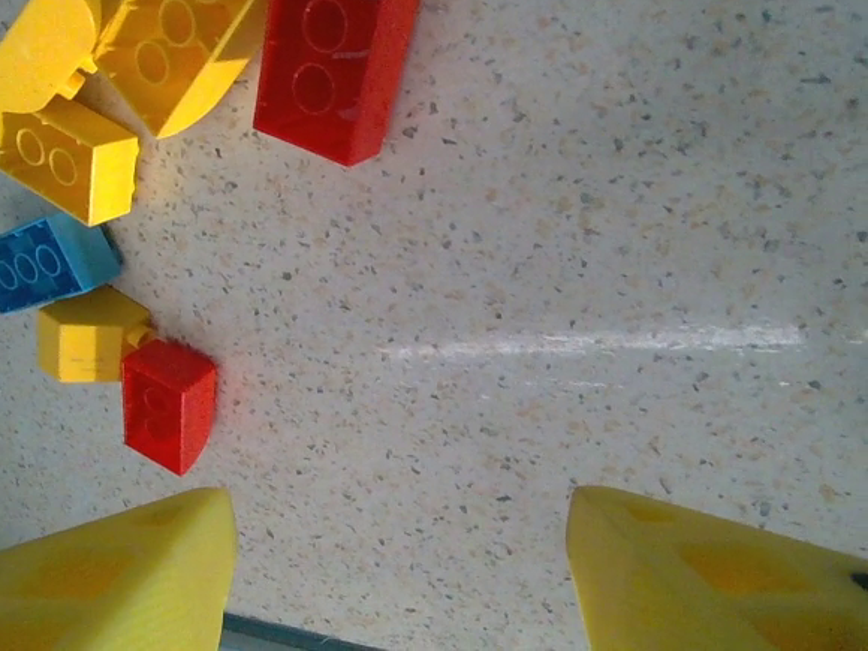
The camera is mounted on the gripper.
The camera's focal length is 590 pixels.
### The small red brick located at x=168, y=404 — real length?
Around 2.2 inches

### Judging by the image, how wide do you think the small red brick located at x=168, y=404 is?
Around 1.5 inches

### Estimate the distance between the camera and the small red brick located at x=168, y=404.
Around 9.1 inches

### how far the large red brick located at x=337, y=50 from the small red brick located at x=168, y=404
Around 6.0 inches

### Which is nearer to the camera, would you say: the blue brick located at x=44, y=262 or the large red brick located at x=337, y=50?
The large red brick

